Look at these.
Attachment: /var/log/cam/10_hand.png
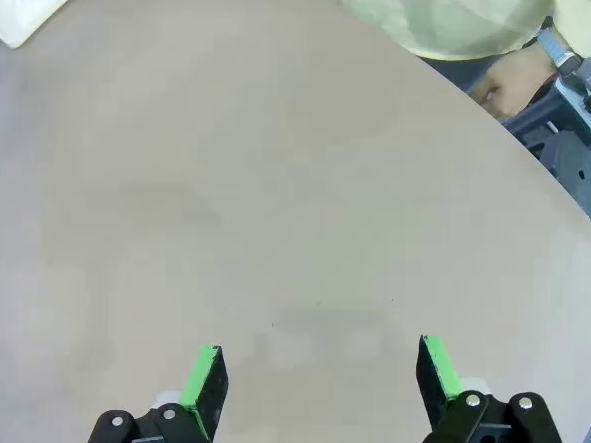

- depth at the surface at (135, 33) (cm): 29.0
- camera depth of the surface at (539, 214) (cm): 29.0
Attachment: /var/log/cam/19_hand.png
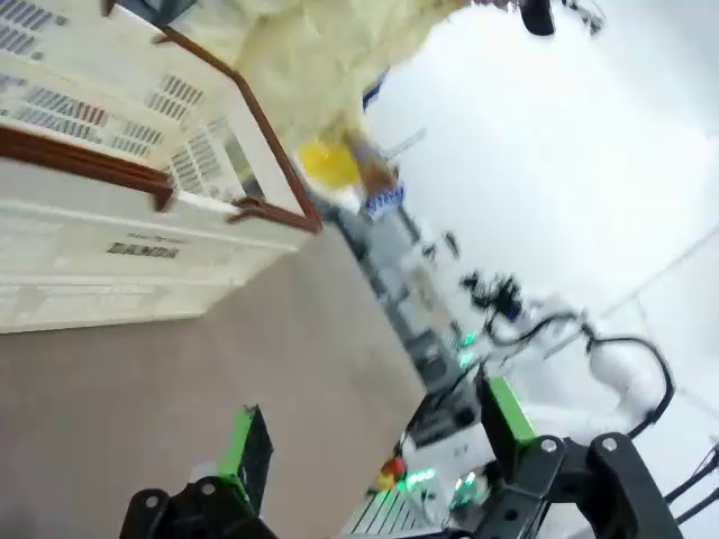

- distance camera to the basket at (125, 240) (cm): 24.9
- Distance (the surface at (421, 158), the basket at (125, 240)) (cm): 398.2
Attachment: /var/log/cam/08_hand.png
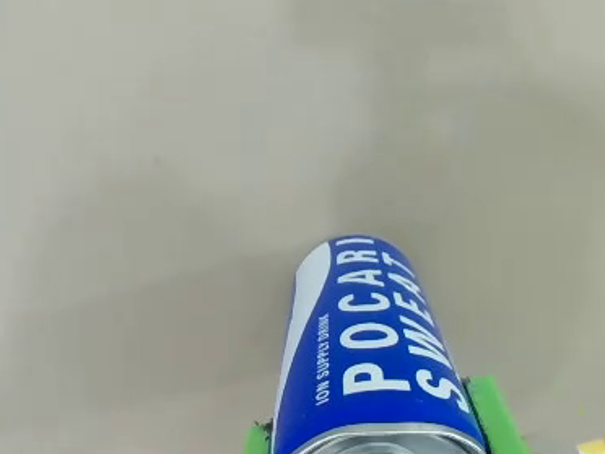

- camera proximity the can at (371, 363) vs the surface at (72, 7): can at (371, 363)
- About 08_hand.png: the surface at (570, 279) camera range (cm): 23.4
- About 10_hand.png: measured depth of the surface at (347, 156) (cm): 28.1
